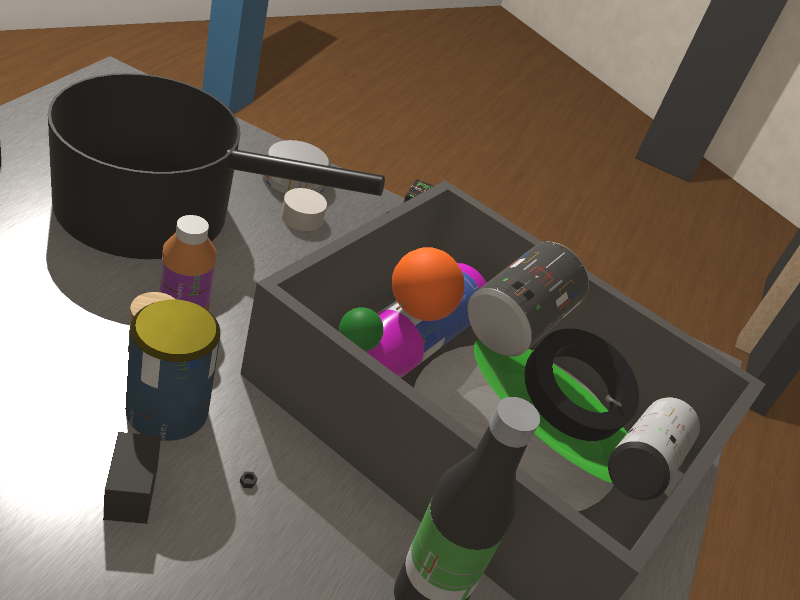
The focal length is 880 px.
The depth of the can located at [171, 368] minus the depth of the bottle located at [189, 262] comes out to -0.131 m.
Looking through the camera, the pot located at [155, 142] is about 1.079 m away.
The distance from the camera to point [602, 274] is 2.631 m.
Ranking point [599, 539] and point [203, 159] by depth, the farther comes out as point [203, 159].
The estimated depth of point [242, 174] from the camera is 1.122 m.
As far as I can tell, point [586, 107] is 3.474 m from the camera.
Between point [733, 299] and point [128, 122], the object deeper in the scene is point [733, 299].
